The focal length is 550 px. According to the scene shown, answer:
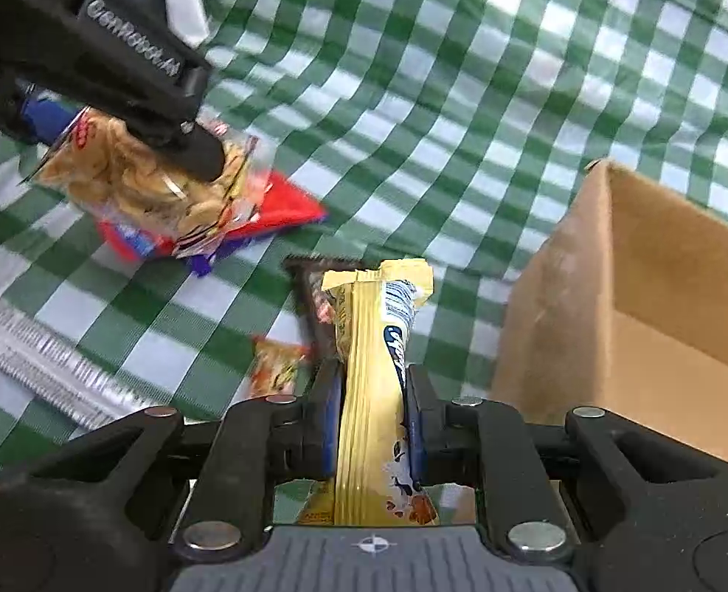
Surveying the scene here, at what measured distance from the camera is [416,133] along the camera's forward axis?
52.4cm

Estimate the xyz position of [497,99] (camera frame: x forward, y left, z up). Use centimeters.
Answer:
(53.4, -13.8, 20.2)

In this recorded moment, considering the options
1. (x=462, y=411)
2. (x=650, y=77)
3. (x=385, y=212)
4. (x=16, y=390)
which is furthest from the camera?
(x=650, y=77)

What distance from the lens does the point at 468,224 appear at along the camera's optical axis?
45.0 cm

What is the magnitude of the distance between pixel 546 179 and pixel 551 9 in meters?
0.178

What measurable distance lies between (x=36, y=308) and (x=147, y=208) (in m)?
0.132

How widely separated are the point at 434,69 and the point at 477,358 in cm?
32.8

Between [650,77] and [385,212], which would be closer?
[385,212]

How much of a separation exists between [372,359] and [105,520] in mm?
81

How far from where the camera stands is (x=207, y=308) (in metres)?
0.321

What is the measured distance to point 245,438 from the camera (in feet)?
0.277

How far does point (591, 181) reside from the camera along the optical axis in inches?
12.25

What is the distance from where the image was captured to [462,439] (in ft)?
0.313

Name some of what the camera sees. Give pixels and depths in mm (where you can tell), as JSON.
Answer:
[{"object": "silver wrapper", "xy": [35, 364], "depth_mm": 247}, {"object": "bag", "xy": [144, 179], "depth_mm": 193}, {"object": "open cardboard box", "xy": [712, 342], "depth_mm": 377}, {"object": "yellow snack bar", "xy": [372, 379], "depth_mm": 125}, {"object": "dark packet", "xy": [314, 297]}, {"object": "small orange packet", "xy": [276, 364], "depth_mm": 305}]

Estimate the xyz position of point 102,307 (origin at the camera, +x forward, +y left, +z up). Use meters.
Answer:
(0.293, 0.150, -0.009)

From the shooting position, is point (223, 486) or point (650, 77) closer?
point (223, 486)

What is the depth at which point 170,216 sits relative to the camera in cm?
20.6

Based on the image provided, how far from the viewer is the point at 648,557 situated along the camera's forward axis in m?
0.051
